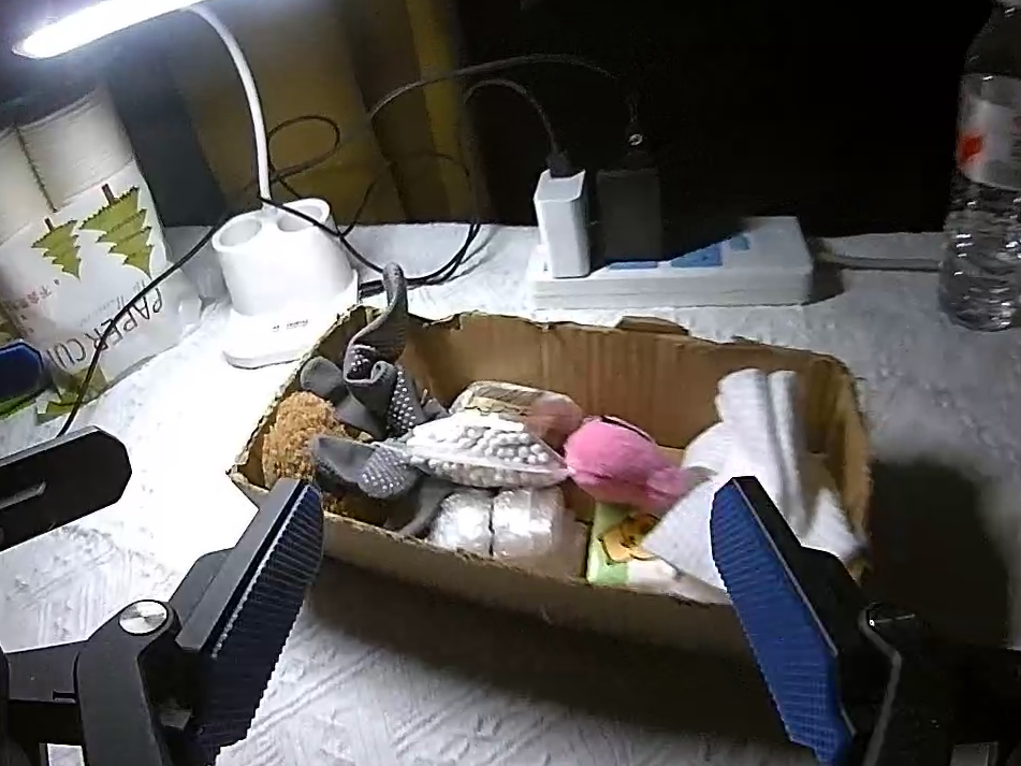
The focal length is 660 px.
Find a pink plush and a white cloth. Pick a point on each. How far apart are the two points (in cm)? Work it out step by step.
Pink plush: at (618, 461), depth ≈ 26.3 cm
White cloth: at (755, 437), depth ≈ 25.0 cm
Gap in the image plane ≈ 5.5 cm
Depth gap = 26.3 − 25.0 = 1.3 cm
Total distance = √(gap in the image plane² + depth gap²) = √(5.5² + 1.3²) = 5.7 cm
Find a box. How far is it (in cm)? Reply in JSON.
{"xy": [647, 374], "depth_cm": 31.7}
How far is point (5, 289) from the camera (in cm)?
36.4
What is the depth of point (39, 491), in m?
0.110
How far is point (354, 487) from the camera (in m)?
0.285
